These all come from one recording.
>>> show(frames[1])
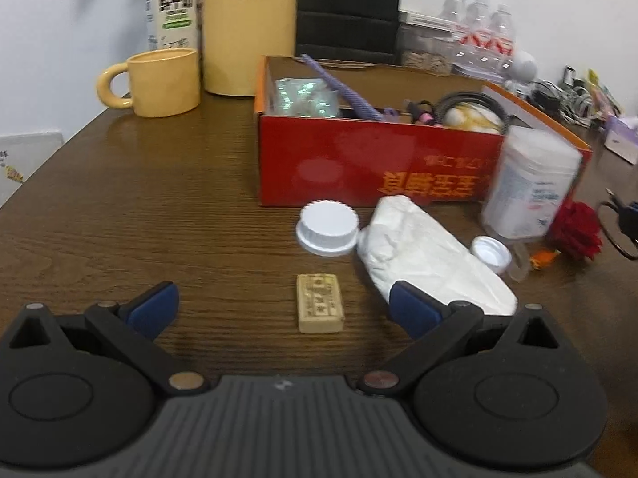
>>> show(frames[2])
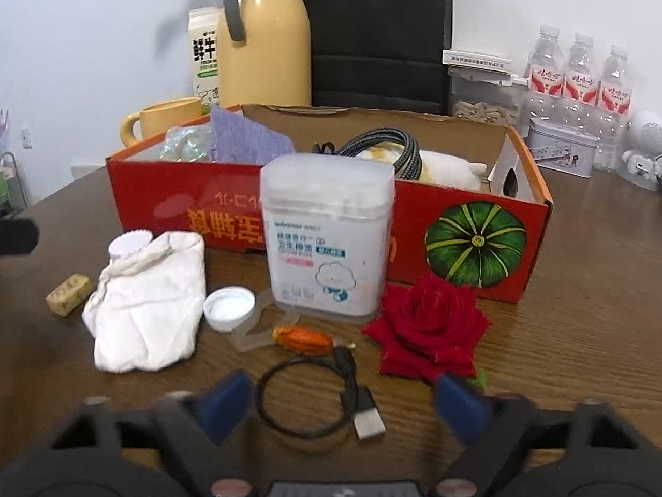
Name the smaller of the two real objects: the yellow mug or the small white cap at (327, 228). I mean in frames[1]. the small white cap
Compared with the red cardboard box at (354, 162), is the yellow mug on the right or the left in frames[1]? left
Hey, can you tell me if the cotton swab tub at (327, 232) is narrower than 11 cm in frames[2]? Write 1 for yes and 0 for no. 1
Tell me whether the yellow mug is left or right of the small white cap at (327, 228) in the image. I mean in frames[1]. left
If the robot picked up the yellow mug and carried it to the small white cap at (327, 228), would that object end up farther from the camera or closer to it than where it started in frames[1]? closer
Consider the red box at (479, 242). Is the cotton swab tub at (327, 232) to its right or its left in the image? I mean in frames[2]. left
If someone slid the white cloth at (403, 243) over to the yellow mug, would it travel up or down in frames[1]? up
